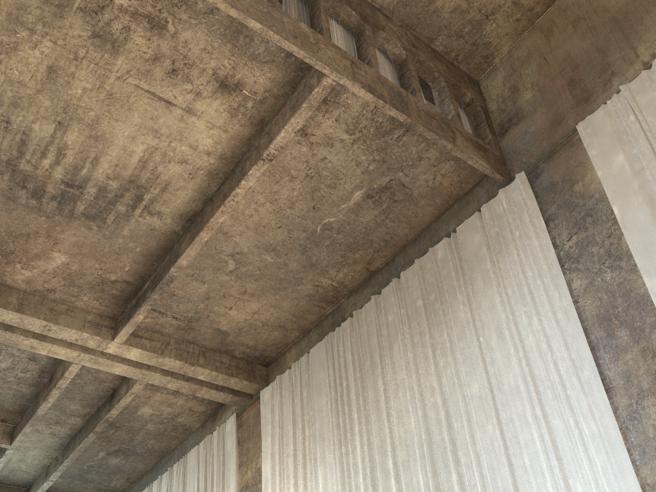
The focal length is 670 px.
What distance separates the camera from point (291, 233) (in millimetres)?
12113

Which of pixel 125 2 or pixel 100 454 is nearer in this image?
pixel 125 2

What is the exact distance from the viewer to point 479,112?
12.0 metres

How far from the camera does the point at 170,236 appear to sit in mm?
11955

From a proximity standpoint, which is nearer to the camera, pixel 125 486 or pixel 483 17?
pixel 483 17

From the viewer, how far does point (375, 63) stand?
10139 millimetres

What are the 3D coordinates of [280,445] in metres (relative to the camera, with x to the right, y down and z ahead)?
(-0.97, 4.05, 13.27)

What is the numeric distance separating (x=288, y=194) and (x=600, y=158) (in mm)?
4892

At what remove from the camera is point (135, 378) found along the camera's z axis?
1425 centimetres

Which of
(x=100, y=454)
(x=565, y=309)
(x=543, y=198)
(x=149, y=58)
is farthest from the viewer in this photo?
(x=100, y=454)

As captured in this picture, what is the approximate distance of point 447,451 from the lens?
373 inches

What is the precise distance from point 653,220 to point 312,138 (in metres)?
5.04

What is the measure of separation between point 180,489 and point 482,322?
10.1 metres

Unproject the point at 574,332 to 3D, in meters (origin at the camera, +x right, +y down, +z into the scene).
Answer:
(3.19, 1.12, 8.51)

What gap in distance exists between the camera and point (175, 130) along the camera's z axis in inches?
407

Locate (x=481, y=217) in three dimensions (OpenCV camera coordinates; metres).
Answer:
(2.49, -0.46, 10.96)

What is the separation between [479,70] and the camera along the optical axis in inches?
494

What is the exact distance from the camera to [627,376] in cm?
782

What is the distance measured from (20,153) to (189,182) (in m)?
2.52

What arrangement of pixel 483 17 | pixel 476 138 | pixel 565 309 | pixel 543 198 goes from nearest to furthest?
pixel 565 309, pixel 543 198, pixel 476 138, pixel 483 17

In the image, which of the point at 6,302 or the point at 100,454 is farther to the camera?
the point at 100,454

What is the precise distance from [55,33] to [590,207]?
748 cm

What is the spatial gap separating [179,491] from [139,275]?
6.70 meters
